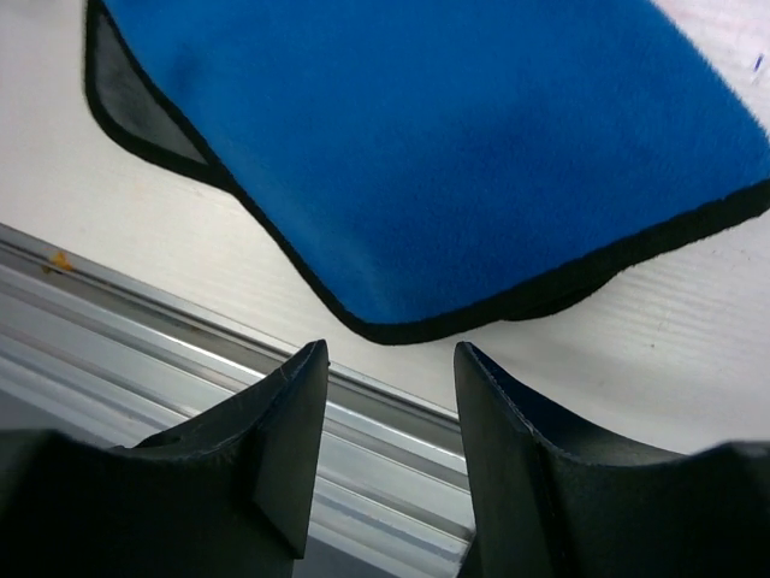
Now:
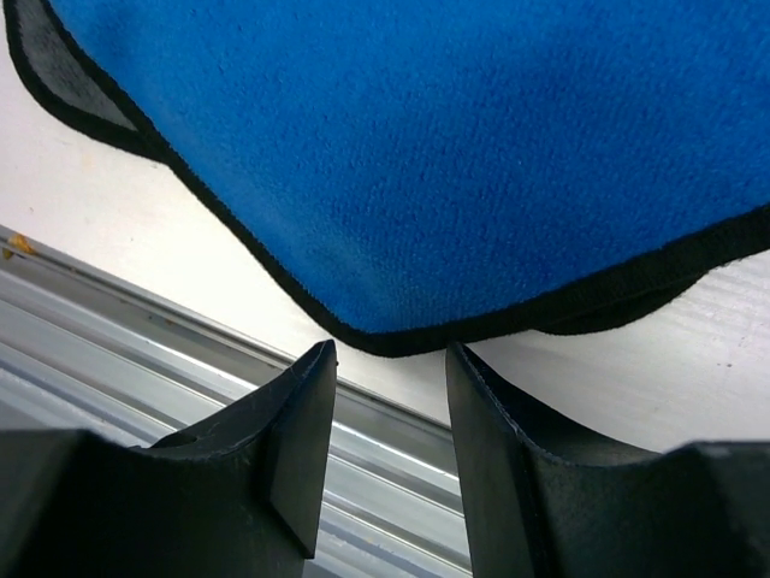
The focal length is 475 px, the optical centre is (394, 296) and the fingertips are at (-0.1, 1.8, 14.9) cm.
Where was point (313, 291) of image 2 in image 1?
[327, 283]
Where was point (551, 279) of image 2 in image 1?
[505, 280]
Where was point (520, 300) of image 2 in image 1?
[482, 297]
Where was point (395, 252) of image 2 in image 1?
[391, 253]
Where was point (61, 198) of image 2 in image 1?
[109, 218]
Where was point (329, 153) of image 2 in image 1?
[347, 176]
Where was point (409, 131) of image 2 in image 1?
[409, 164]
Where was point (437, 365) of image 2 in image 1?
[423, 352]
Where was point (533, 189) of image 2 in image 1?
[495, 210]
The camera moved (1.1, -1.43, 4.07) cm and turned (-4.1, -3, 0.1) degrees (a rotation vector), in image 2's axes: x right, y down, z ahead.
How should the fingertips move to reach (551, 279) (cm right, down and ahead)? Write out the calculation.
In image 1: (505, 280)
Lens distortion: small
Corrected for the turn = (505, 280) rotated by (4.1, 3, -0.1) degrees = (532, 245)
Shift in y = 245 - 279 = -34 px
Pixels from centre = 245 - 296 = -51 px
Depth = (focal length * move down - pixels from centre * move ahead) / shift = (475 * (-1.43) - (-51) * 4.07) / (-34) = (-679.25 - (-207.57)) / (-34) = -471.68 / (-34) = 13.9 cm
Right of the camera = (x - centre x) * depth / focal length = (551 - 394) * 13.9 / 475 = 4.6 cm
Down from the camera = (y - centre y) * depth / focal length = (279 - 296) * 13.9 / 475 = -0.5 cm
From the fingertips = (right, down, depth) - fingertips = (4.6, -0.5, 13.9) - (-0.1, 1.8, 14.9) = (4.7, -2.3, -1.0) cm
If I closed now, would that point be between the fingertips? no
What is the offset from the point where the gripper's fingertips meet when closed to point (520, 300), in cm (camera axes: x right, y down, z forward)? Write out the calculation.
In image 1: (482, 297)
Lens distortion: small
Corrected for the turn = (482, 297) rotated by (4.1, 3, -0.1) degrees = (508, 263)
Shift in y = 263 - 300 = -37 px
Pixels from centre = 263 - 296 = -33 px
Depth = (focal length * move down - pixels from centre * move ahead) / shift = (475 * (-1.43) - (-33) * 4.07) / (-37) = (-679.25 - (-134.31)) / (-37) = -544.94 / (-37) = 14.7 cm
Right of the camera = (x - centre x) * depth / focal length = (520 - 394) * 14.7 / 475 = 3.9 cm
Down from the camera = (y - centre y) * depth / focal length = (300 - 296) * 14.7 / 475 = 0.1 cm
From the fingertips = (right, down, depth) - fingertips = (3.9, 0.1, 14.7) - (-0.1, 1.8, 14.9) = (4.0, -1.7, -0.2) cm
If I closed now, would that point be between the fingertips? maybe
